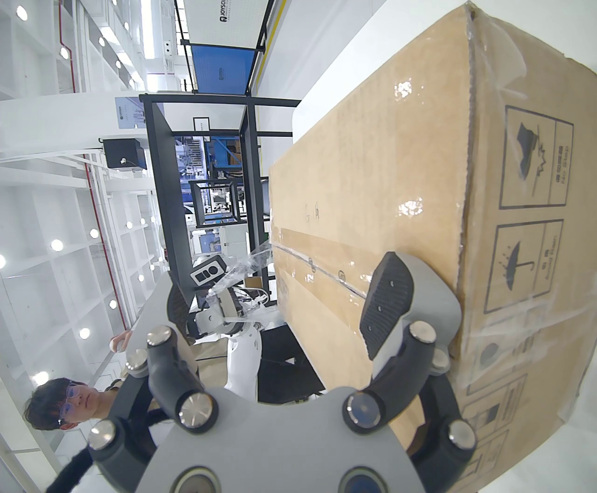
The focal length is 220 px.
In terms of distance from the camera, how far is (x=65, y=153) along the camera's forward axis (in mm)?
2920

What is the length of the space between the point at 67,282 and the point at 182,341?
4.984 m

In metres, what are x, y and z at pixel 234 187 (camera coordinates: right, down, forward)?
(-0.537, -0.578, 2.079)

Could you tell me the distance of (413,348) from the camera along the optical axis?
7.1cm

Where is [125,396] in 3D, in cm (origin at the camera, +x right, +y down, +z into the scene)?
(-5.1, 4.4, 6.8)

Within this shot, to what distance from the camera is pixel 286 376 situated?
3.058ft

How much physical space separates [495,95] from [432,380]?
0.311 feet

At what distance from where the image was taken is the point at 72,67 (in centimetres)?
303.1

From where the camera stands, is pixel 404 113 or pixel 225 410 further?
pixel 404 113

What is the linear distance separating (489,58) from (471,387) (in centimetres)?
11.9

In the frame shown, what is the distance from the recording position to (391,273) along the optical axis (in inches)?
3.62

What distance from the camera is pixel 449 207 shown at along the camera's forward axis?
0.078m

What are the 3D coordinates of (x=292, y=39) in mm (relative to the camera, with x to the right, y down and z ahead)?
(5, -2170, 2156)

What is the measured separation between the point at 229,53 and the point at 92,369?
17.731ft

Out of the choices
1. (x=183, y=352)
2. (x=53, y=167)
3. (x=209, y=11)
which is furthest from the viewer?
(x=53, y=167)

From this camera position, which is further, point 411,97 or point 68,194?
point 68,194

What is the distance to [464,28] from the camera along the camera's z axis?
62 millimetres

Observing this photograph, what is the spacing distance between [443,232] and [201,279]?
1.443ft

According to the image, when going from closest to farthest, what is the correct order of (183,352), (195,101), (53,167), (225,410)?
(225,410) < (183,352) < (195,101) < (53,167)

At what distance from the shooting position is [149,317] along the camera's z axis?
8.7 centimetres

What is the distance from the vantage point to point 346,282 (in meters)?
0.158

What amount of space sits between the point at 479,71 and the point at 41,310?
4.686 meters
